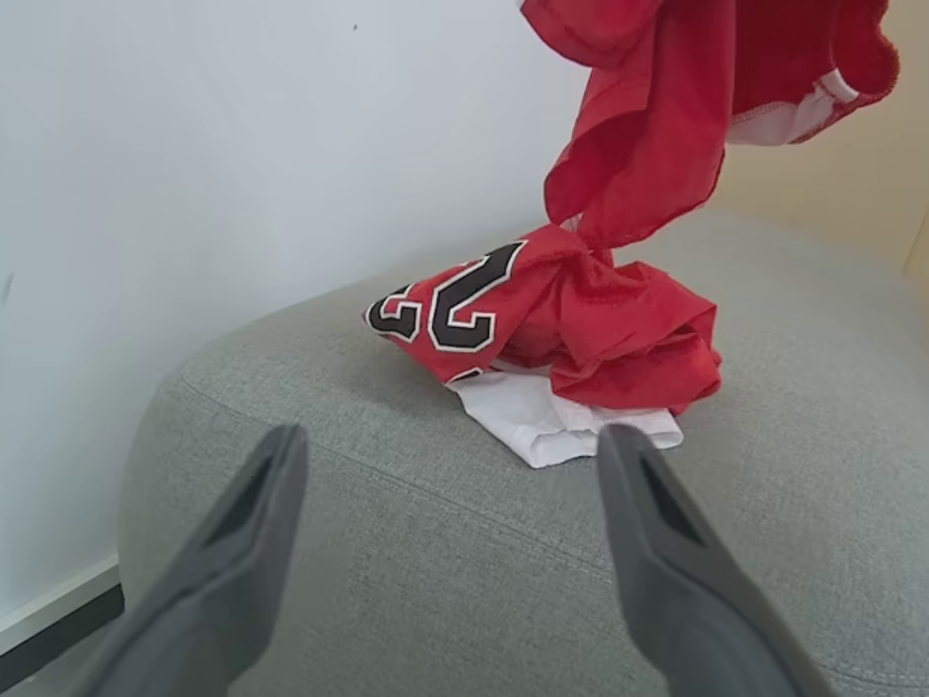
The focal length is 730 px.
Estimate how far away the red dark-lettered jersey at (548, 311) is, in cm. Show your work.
True span ≈ 18.9 cm
Edge pixels: (404, 287), (710, 338)
Span in pixels = sqrt((710 - 404)^2 + (338 - 287)^2) = 310 px
Distance from the camera = focal length * true span / span in pixels = 730 * 18.9 / 310 = 44.5 cm
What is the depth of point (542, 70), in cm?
111.5
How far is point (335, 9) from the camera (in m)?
0.682
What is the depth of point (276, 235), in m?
0.718
